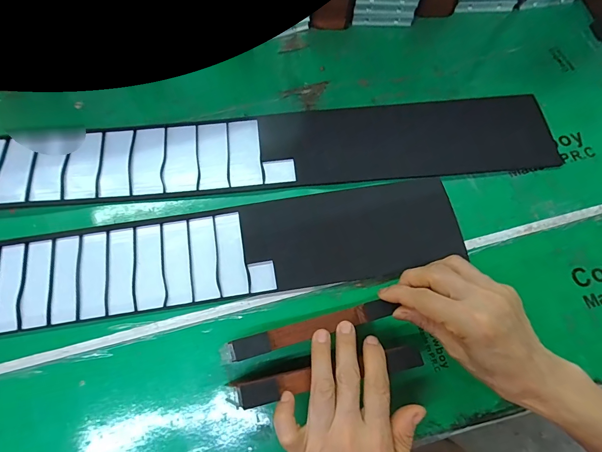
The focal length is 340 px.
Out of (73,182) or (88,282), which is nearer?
(88,282)

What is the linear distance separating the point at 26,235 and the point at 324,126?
1.157ft

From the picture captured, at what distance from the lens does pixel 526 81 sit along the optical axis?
473 millimetres

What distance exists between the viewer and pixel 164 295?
13.01 inches

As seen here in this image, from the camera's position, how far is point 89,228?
34.7cm

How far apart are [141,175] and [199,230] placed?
0.097 meters

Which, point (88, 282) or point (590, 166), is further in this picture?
point (590, 166)

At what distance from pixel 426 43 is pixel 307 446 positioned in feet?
1.641

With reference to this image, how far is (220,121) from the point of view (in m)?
0.405

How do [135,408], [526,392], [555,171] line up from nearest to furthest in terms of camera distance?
1. [526,392]
2. [135,408]
3. [555,171]

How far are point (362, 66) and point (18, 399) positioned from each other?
521mm

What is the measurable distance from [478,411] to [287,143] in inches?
12.72

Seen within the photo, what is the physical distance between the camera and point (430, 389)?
32.4 cm

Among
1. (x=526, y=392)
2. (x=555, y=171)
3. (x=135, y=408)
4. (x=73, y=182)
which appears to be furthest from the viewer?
(x=555, y=171)

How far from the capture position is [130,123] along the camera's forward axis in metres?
0.399

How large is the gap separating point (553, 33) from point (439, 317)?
461 mm

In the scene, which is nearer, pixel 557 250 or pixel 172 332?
pixel 172 332

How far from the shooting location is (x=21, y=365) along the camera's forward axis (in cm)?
30.0

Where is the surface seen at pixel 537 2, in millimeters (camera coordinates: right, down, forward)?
(318, -304, 494)

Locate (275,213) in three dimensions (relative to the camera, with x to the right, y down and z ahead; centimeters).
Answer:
(-2.8, -1.3, 36.3)

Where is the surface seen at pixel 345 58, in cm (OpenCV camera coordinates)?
(5.6, -21.7, 45.0)

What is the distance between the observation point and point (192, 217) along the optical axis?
1.189 feet

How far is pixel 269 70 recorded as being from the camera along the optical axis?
444 mm
